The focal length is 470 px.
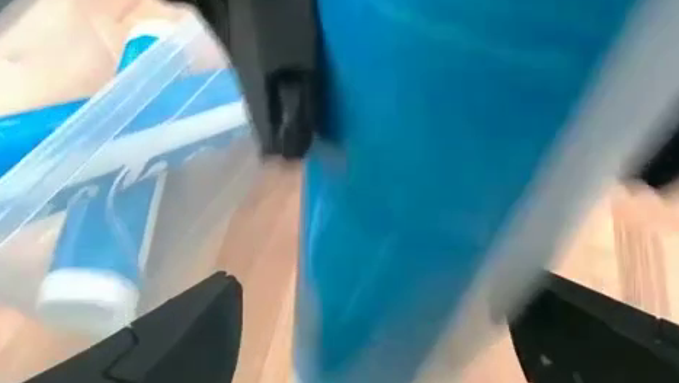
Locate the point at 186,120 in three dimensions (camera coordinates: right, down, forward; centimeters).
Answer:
(-8.2, -3.8, 24.9)

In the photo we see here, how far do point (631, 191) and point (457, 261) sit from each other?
0.296 metres

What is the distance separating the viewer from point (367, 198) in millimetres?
67

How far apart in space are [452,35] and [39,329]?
290 millimetres

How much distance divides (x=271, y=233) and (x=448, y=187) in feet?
0.785

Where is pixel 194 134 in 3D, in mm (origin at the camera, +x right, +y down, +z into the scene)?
(-80, -31, 255)

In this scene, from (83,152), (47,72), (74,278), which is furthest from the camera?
(47,72)

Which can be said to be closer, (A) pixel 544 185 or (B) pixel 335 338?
(A) pixel 544 185

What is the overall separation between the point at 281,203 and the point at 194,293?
8.60 inches

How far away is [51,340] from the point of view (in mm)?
253

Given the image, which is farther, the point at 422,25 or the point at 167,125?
the point at 167,125

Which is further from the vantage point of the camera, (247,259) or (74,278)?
(247,259)

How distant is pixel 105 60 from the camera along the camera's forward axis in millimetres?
392

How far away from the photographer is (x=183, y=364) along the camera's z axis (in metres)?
0.071

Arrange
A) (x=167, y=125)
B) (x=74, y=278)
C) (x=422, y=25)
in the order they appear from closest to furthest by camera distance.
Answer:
(x=422, y=25), (x=74, y=278), (x=167, y=125)

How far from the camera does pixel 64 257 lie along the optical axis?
0.725 ft

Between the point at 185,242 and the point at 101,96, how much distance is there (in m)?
0.160

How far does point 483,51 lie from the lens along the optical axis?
0.049 m

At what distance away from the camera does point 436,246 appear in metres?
0.070

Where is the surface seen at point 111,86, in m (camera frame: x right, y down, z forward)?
(-0.072, -0.033, 0.146)

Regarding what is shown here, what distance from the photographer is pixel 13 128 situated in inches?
7.40

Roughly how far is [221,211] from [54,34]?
26.5 centimetres

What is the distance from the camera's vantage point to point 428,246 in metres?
0.070
